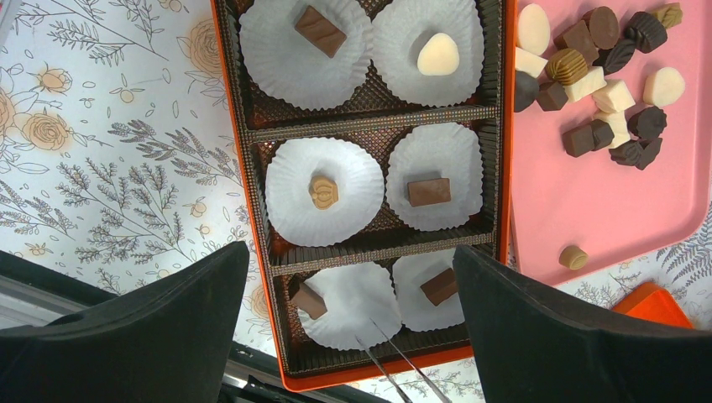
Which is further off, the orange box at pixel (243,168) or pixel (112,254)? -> Pixel (112,254).
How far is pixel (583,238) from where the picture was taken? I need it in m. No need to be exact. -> 0.38 metres.
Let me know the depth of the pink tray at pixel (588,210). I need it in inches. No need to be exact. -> 14 inches.
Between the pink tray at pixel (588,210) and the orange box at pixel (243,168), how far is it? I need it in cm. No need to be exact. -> 34 centimetres.
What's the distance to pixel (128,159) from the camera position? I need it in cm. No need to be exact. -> 28 centimetres.
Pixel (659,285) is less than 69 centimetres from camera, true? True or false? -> True.
